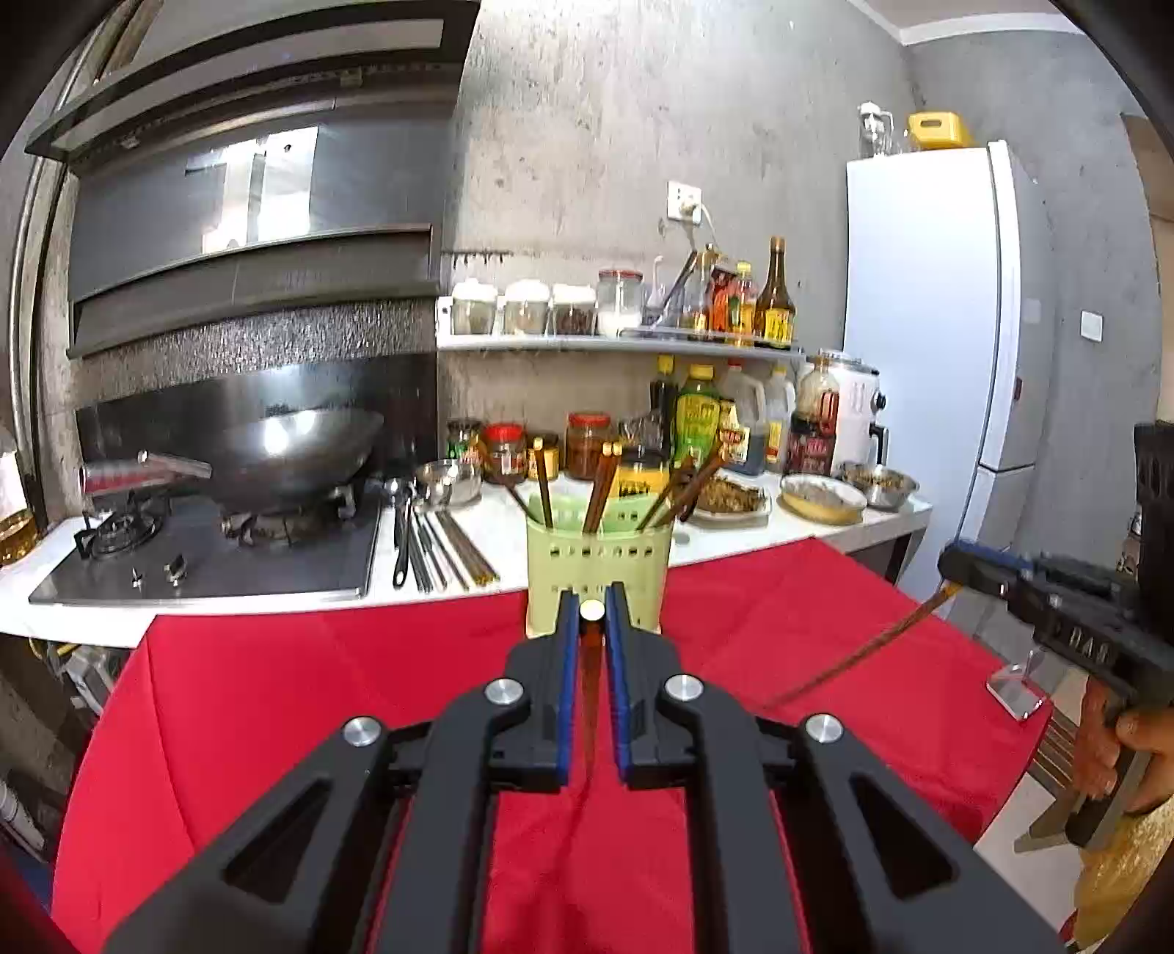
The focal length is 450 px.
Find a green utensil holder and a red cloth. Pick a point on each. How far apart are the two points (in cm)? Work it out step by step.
Green utensil holder: at (564, 558), depth ≈ 41.0 cm
Red cloth: at (752, 624), depth ≈ 47.9 cm
Difference across the image ≈ 22.9 cm
Depth difference = 47.9 - 41.0 = 6.9 cm
Straight-line distance = sqrt(difference across the image^2 + depth difference^2) = sqrt(22.9^2 + 6.9^2) = 23.9 cm
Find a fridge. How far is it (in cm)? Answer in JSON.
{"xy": [947, 329], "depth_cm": 77.2}
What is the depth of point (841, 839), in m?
0.04
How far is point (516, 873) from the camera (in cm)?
21.1
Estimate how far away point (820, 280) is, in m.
1.03
